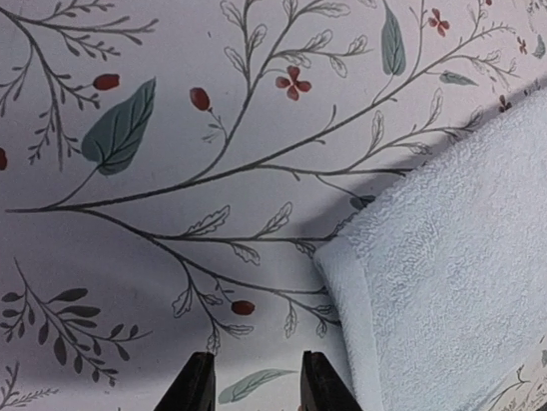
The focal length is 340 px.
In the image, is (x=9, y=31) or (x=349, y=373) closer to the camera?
(x=9, y=31)

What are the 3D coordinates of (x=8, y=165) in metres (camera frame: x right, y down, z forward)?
(-0.084, -0.012, 0.085)

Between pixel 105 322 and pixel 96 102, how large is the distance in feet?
0.235

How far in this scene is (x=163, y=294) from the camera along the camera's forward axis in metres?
0.105

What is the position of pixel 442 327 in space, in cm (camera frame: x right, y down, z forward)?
(8.5, 6.1, 15.0)

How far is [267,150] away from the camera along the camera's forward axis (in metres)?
0.112

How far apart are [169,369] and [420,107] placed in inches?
5.64

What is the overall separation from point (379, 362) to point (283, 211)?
85 millimetres

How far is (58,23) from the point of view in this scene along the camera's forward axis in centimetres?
8.5

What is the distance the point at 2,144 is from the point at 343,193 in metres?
0.120

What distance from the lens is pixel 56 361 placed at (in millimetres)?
95

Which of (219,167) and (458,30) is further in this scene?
(458,30)

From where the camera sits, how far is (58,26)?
0.085 metres

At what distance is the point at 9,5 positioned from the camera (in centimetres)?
7.7

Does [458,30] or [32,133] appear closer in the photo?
[32,133]

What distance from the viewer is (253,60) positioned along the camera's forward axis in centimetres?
10.7

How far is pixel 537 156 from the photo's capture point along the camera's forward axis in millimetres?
166

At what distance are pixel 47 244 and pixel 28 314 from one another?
0.027 metres

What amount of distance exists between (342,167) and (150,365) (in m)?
0.099

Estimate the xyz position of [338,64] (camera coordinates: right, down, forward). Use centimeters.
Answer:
(2.5, -5.2, 11.8)

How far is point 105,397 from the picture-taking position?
101 mm
